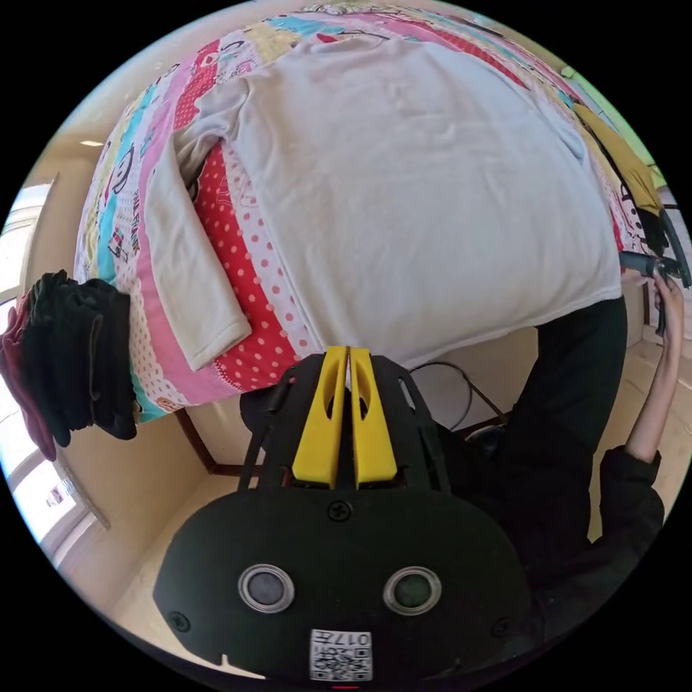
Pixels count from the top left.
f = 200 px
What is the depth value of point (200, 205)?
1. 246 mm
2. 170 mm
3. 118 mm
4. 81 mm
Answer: 2
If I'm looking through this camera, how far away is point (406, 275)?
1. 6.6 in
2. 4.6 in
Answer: 1
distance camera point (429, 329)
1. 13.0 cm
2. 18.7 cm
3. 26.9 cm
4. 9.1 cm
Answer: 2
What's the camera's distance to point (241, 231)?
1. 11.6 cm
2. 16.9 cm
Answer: 2
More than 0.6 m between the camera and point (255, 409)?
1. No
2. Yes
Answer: 1
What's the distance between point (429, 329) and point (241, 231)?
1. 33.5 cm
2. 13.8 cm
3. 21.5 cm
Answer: 3
